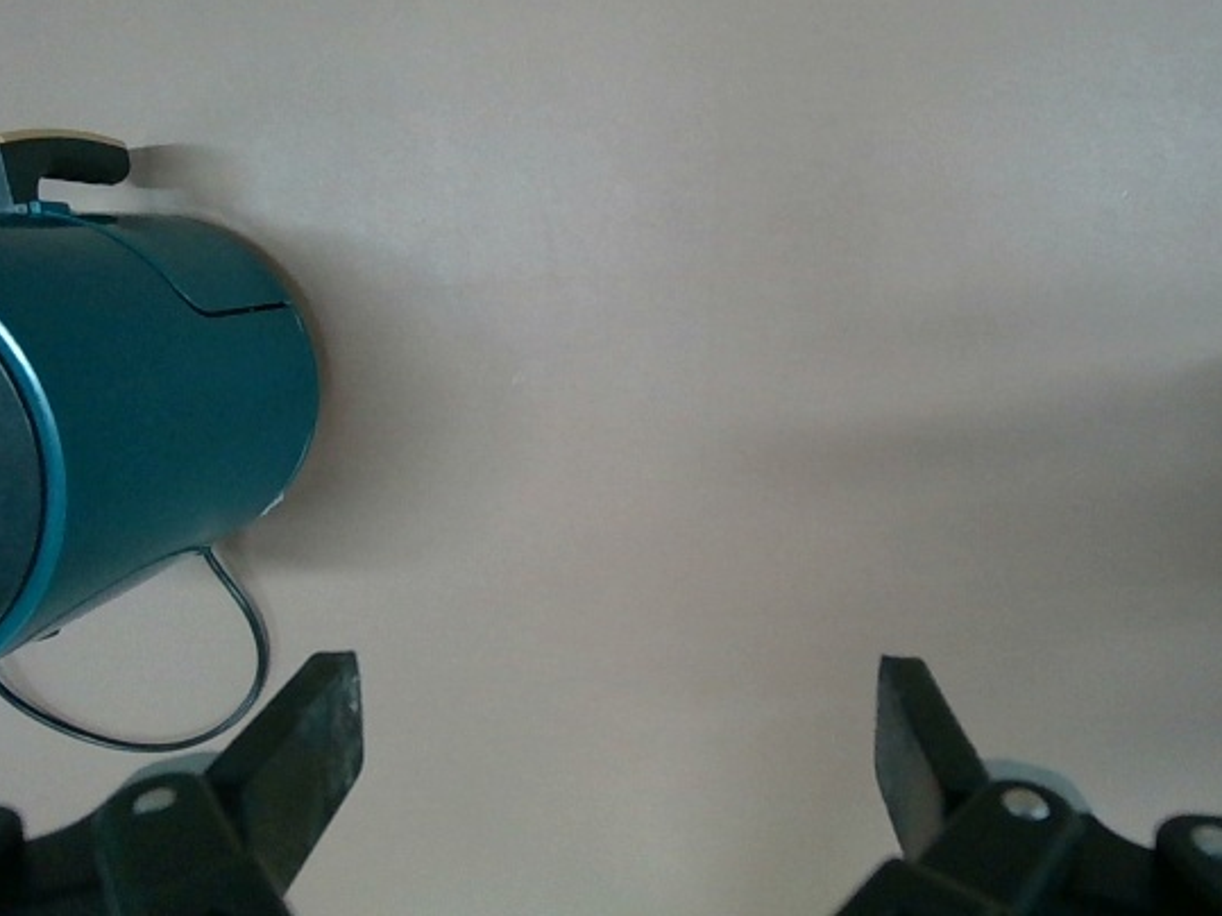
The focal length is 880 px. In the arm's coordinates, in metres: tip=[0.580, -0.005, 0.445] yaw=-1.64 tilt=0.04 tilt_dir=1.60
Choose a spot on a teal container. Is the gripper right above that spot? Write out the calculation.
Teal container: pixel (123, 416)
Spot straight below the gripper: (682, 412)
Gap right in the picture: about -0.256 m
Gap up in the picture: about 0.028 m
Picture right, in the arm's axes = (cos(yaw), sin(yaw)) = (cos(-1.64), sin(-1.64)) = (-0.069, -0.998)
Picture up, in the arm's axes = (-sin(yaw), cos(yaw)) = (0.998, -0.069)
Move = gap right * picture right + gap up * picture up = -0.256 * (-0.069, -0.998) + 0.028 * (0.998, -0.069) = (0.046, 0.254) m
Target = tip + move = (0.580, -0.005) + (0.046, 0.254) = (0.626, 0.249) m
Length of the move = sqrt(0.046^2 + 0.254^2) = 0.258 m
Lined up (within 0.02 m)? 0.258 >= 0.02, so no
